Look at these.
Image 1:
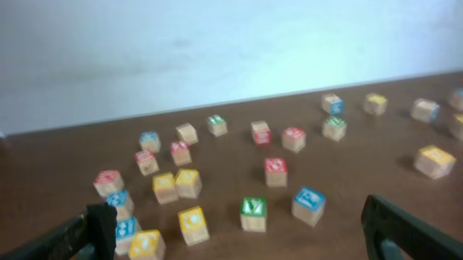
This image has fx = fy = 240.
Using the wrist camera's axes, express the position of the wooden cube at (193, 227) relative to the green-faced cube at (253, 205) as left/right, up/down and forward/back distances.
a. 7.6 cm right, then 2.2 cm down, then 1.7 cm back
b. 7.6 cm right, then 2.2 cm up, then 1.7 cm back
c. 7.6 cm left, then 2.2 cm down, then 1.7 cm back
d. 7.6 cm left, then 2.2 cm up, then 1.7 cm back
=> c
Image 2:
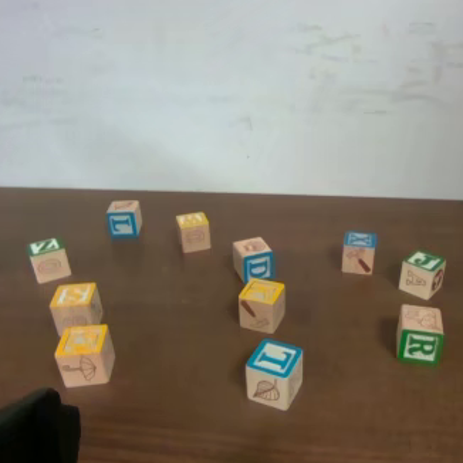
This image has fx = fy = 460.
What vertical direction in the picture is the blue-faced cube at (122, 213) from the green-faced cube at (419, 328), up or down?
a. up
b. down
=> a
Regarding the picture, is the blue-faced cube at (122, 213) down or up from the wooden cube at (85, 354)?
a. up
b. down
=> a
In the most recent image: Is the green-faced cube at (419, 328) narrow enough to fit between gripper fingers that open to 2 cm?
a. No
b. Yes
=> a
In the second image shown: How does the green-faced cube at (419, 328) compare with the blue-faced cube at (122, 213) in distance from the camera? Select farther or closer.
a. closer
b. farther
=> a
